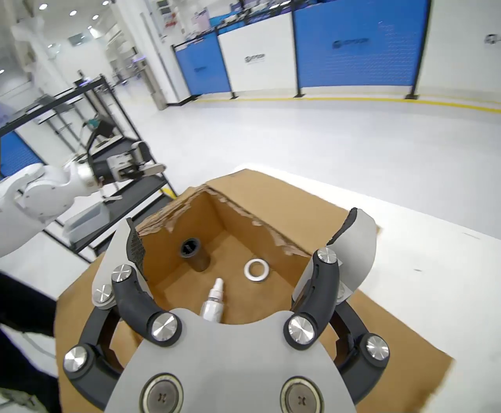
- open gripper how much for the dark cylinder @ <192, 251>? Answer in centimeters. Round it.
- about 4 centimeters
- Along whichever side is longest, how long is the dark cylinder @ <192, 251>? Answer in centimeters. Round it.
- about 8 centimeters
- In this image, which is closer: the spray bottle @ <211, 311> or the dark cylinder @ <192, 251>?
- the spray bottle
